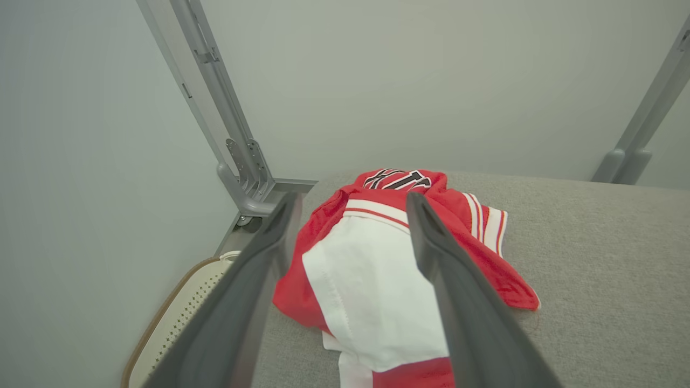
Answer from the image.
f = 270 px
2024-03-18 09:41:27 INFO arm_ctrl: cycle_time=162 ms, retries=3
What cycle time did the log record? The log recorded a cycle time of 162 ms.
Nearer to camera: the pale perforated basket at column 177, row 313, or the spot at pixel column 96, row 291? It looks like the spot at pixel column 96, row 291 is nearer.
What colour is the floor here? Grey.
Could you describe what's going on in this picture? A crumpled red and white garment lies on a grey floor, with two blurry gripper fingers reaching towards it. Plain pale panels with metal frames stand behind it, and part of a cream perforated container shows at the lower left.
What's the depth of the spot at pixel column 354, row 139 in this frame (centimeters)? Looks like 67.4 centimeters.
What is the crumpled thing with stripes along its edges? It is a piece of clothing or similar fabric, lying in a heap.
